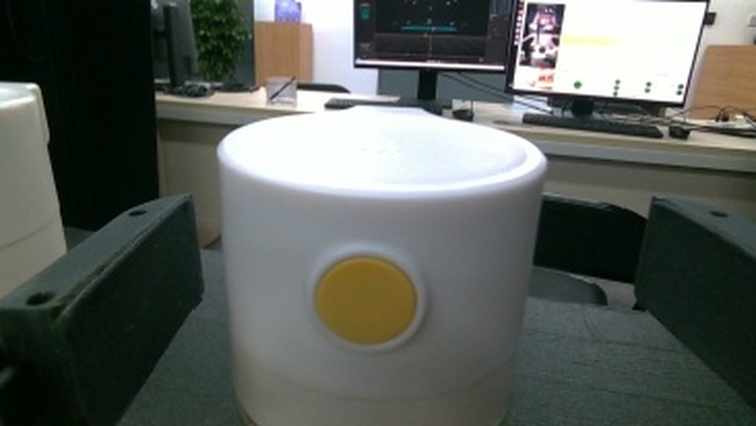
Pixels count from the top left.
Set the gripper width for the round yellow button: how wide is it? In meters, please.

around 0.014 m

